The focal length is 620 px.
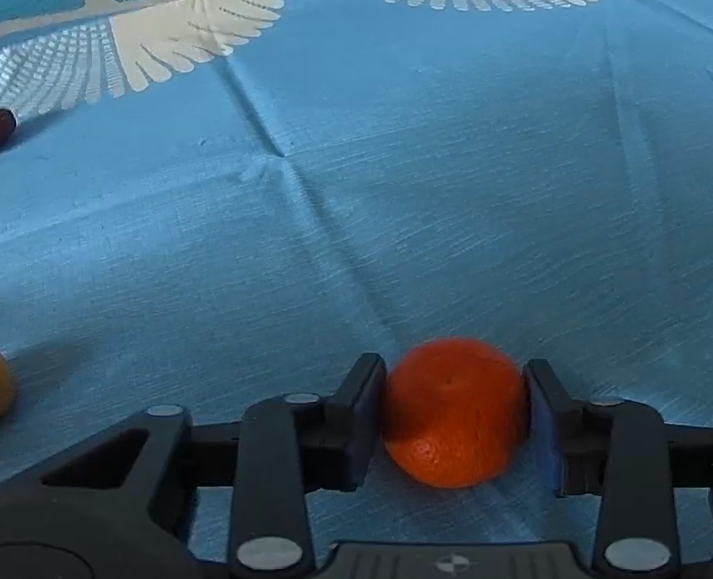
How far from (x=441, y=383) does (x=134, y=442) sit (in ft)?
0.196

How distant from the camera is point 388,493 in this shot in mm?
135

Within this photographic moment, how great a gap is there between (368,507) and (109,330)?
102 millimetres

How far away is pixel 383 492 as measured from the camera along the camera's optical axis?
5.34 inches

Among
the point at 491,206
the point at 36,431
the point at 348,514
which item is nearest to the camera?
the point at 348,514

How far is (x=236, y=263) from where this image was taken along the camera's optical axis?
20.7 cm

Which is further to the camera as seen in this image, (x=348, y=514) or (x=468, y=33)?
(x=468, y=33)

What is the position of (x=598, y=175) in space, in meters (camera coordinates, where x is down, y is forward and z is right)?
(-0.044, 0.231, 0.095)

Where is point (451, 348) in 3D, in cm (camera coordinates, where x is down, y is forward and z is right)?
(1.2, 12.6, 1.9)

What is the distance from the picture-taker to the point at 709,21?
36.4 cm

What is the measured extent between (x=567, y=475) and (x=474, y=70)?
0.257 m

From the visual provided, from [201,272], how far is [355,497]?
0.100 metres

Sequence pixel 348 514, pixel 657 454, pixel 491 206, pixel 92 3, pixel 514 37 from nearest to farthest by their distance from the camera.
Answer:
pixel 657 454
pixel 348 514
pixel 491 206
pixel 514 37
pixel 92 3

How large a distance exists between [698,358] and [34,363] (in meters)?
0.201

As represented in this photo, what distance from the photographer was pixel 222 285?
0.200 metres

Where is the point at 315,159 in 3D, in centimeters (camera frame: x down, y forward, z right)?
(-5.2, 25.1, -1.7)

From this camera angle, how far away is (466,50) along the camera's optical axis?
1.064ft

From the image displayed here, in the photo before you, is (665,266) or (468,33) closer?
(665,266)

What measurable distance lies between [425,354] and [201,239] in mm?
119

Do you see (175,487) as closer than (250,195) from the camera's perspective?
Yes

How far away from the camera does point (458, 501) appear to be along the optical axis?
0.131 meters

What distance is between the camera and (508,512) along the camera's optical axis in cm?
12.9

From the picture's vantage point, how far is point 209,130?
0.901 feet
